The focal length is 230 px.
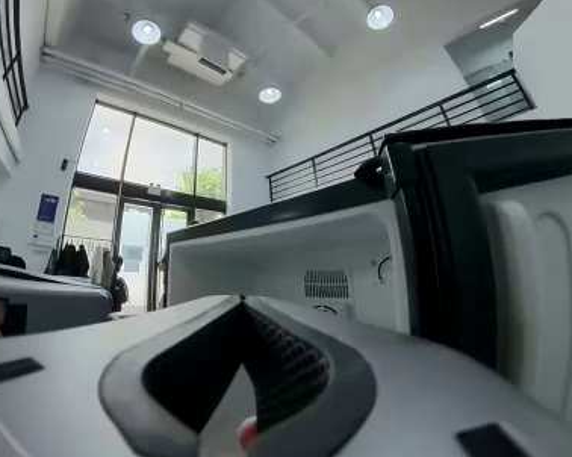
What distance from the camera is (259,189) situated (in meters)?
5.338

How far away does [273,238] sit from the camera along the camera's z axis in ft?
0.802

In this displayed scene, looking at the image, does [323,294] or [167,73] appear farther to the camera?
[167,73]

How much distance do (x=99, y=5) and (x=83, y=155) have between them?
2.771m

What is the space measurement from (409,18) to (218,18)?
3770mm

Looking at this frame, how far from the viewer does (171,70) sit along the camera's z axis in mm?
3531

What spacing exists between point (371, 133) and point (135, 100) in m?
4.608

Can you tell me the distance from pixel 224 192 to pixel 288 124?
2298 mm

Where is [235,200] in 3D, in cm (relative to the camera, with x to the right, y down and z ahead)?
(-108.6, -59.3, 481.0)

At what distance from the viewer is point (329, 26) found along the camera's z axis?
3.516m

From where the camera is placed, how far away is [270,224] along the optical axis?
21.5cm

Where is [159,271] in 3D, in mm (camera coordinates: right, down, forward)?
(-2260, 859, 3801)

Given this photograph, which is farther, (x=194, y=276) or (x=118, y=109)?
(x=118, y=109)

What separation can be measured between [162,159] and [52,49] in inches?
116.38

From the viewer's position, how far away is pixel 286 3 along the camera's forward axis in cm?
293.8

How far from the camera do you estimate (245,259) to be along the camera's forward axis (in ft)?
1.575

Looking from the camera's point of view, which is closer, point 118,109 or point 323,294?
point 323,294

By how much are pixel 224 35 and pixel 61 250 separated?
4.761 meters

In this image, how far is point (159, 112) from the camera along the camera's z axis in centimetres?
369.9

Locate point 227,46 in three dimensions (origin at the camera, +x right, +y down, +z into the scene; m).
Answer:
(-0.954, -3.252, 3.188)

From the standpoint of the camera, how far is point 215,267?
440mm
